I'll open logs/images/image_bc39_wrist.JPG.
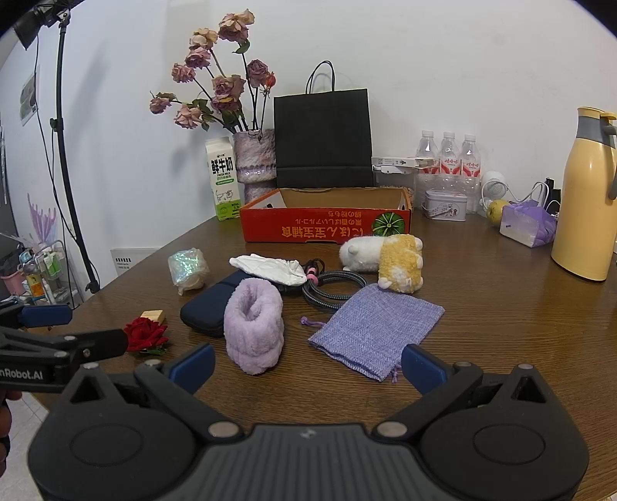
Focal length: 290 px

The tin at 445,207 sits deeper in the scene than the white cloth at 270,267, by 10.1 in.
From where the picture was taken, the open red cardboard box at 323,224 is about 20.1 in away.
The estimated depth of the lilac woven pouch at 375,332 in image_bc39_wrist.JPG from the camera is 10.9 in.
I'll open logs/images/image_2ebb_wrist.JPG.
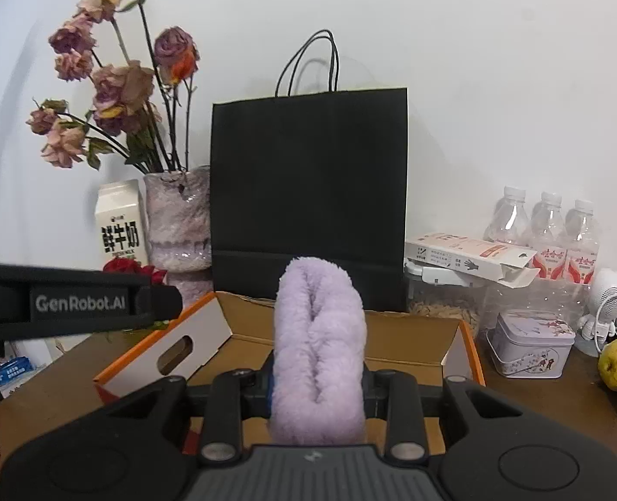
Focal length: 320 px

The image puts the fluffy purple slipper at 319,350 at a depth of 4.0 in.
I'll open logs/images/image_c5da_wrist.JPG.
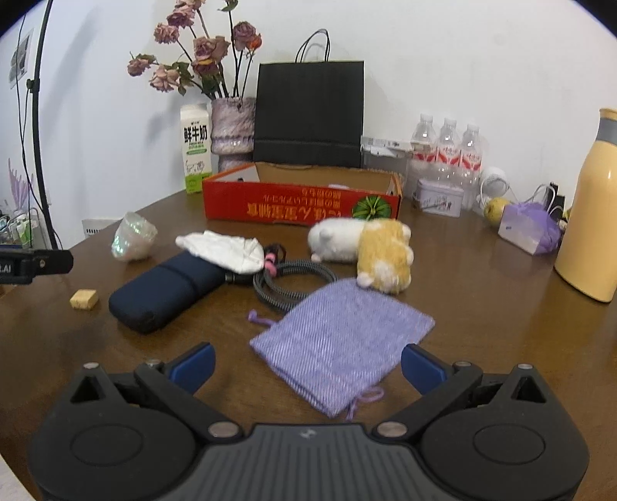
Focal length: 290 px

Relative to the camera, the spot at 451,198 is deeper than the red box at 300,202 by 5.1 in.
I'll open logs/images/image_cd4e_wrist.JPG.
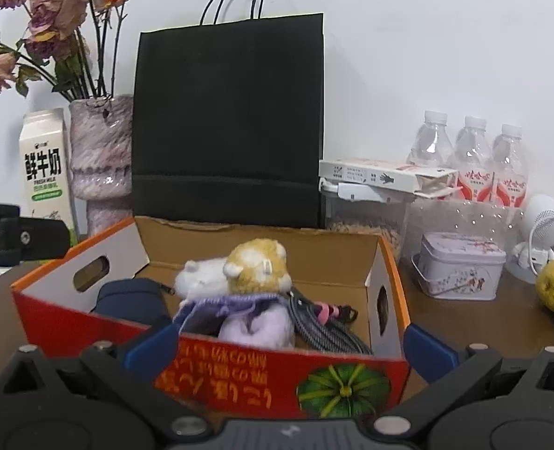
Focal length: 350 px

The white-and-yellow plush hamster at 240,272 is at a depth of 11.2 in.
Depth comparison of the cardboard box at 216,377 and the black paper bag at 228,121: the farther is the black paper bag.
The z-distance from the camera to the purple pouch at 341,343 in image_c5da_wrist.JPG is 8.3 in.
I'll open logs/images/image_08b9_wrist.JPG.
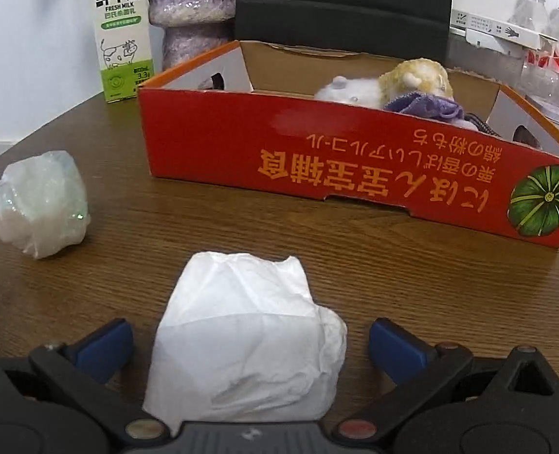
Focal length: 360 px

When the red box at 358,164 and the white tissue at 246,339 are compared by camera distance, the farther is the red box.
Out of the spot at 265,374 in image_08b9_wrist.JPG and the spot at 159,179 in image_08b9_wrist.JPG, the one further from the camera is the spot at 159,179 in image_08b9_wrist.JPG.
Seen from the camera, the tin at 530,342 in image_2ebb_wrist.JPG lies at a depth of 11.9 in.
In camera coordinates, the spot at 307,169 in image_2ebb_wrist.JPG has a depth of 14.1 in.
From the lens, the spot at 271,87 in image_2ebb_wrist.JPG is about 17.8 in away.
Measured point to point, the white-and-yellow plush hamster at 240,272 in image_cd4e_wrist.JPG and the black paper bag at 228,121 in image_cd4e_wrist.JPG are 7.8 in apart.
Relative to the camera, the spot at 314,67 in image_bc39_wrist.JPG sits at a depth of 25.8 in.
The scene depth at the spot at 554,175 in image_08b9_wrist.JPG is 7.2 in.
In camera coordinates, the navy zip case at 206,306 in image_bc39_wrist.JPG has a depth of 12.2 in.
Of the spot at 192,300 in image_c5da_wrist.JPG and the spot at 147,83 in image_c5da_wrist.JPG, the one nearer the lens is the spot at 192,300 in image_c5da_wrist.JPG.
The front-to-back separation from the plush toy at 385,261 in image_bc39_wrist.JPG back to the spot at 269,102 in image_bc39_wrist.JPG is 15.3 in.
